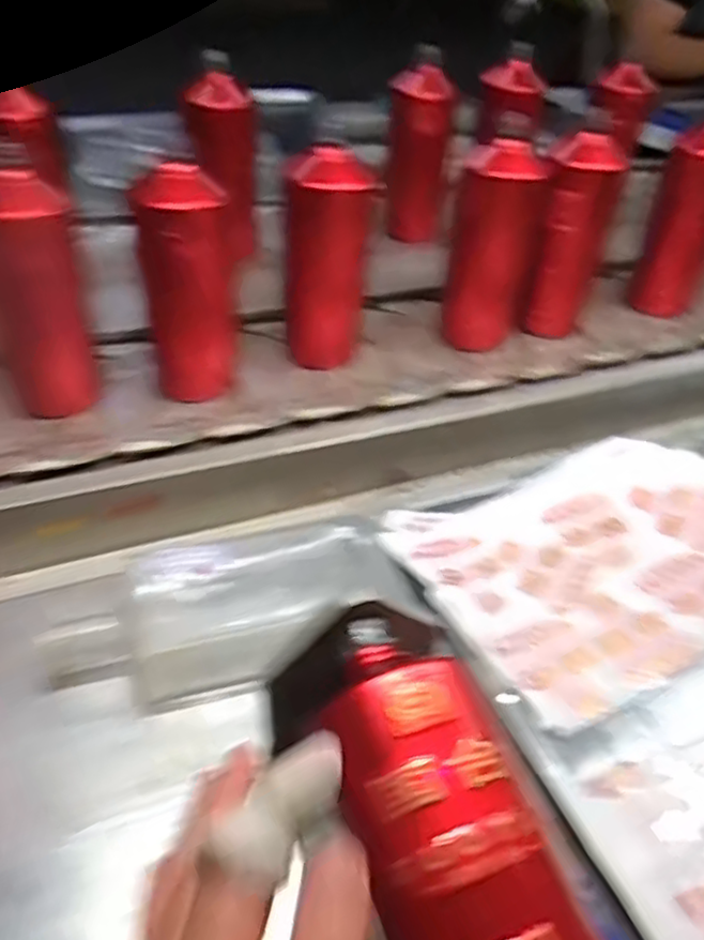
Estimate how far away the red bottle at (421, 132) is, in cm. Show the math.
Edges: (425, 45), (417, 243)
Real size ≈ 23.9 cm
Apparent size = √((425 − 417)² + (243 − 45)²) = 198 px
Focal length ≈ 730 px
Depth = focal length × real size ÷ apparent size = 730 × 23.9 ÷ 198 = 88.1 cm
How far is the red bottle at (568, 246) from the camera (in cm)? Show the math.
Edges: (592, 129), (557, 338)
Real size ≈ 21.2 cm
Apparent size = √((592 − 557)² + (338 − 129)²) = 212 px
Depth = focal length × real size ÷ apparent size = 730 × 21.2 ÷ 212 = 73.0 cm
